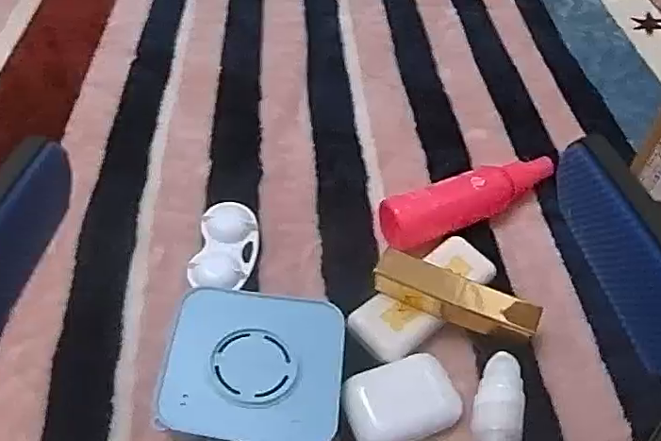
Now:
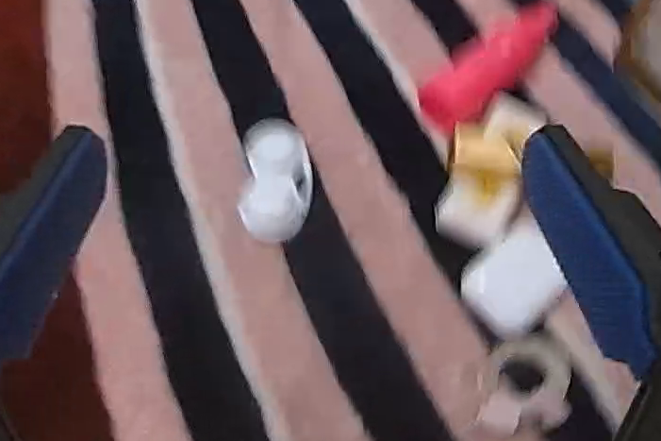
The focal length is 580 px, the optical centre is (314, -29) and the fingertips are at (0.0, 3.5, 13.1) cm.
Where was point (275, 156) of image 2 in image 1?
[225, 227]
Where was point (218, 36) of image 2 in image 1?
[228, 108]
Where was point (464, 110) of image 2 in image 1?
[417, 234]
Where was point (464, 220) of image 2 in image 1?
[372, 330]
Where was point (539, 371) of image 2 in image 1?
out of view
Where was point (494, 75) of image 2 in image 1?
[461, 208]
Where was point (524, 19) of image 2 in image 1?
[517, 164]
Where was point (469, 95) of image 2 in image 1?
[426, 221]
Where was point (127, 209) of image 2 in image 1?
[85, 229]
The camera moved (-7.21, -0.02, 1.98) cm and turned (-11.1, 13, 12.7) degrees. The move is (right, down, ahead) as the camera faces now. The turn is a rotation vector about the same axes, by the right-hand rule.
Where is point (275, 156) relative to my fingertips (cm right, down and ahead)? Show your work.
Same point in image 1: (225, 227)
Lens distortion: noticeable, but triangulation still works here
Corrected for the turn = (225, 227) rotated by (11.1, -13, -12.7) degrees = (142, 139)
Shift in x = 142 - 275 = -133 px
Pixels from centre = 142 - 314 = -172 px
Depth = (focal length * move right - pixels from centre * move ahead) / shift = (580 * (-7.21) - (-172) * 1.98) / (-133) = (-4181.8 - (-340.56)) / (-133) = -3841.24 / (-133) = 28.9 cm
Right of the camera ~ -2.0 cm
Down from the camera ~ 9.5 cm
From the fingertips = (right, down, depth) - fingertips = (-2.0, 9.5, 28.9) - (0.0, 3.5, 13.1) = (-2.0, 6.0, 15.8) cm
Between the fingers? no
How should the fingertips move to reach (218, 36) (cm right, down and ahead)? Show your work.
Same point in image 1: (228, 108)
Lens distortion: small
Corrected for the turn = (228, 108) rotated by (11.1, -13, -12.7) degrees = (113, 29)
Shift in x = 113 - 218 = -105 px
Pixels from centre = 113 - 314 = -201 px
Depth = (focal length * move right - pixels from centre * move ahead) / shift = (580 * (-7.21) - (-201) * 1.98) / (-105) = (-4181.8 - (-397.98)) / (-105) = -3783.82 / (-105) = 36.0 cm
Right of the camera ~ -6.1 cm
Down from the camera ~ 4.1 cm
From the fingertips = (right, down, depth) - fingertips = (-6.1, 4.1, 36.0) - (0.0, 3.5, 13.1) = (-6.1, 0.6, 22.9) cm
Between the fingers? no
